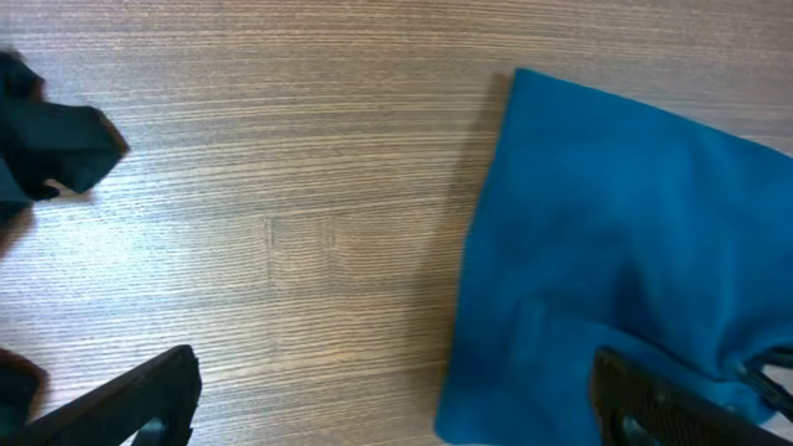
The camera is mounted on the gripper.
**Question:** What distance along the pointing axis separates the jaws from the black garment seen at (62, 146) (m)? Number only.
**Answer:** 0.131

**Question:** Test item: indicate whether the black garment seen at (62, 146) is located left or right of the gripper.
**Answer:** left

**Question:** In the gripper's frame of reference, is the black garment seen at (62, 146) up or down from the jaws' axis, and how much (m)? Number only. Use signs: + is up.
**Answer:** 0.018

